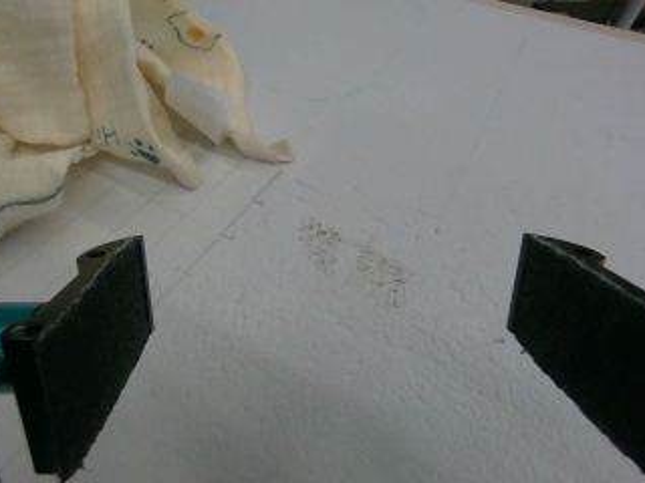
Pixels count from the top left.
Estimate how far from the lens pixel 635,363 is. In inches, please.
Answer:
Approx. 3 inches
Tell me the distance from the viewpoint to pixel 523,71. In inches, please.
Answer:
Approx. 11 inches
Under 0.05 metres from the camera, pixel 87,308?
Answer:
No
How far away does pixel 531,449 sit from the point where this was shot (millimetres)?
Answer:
Approx. 137 millimetres
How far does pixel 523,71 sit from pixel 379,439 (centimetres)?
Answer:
Approx. 26 centimetres
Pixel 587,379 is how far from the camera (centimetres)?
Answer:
Approx. 8 centimetres
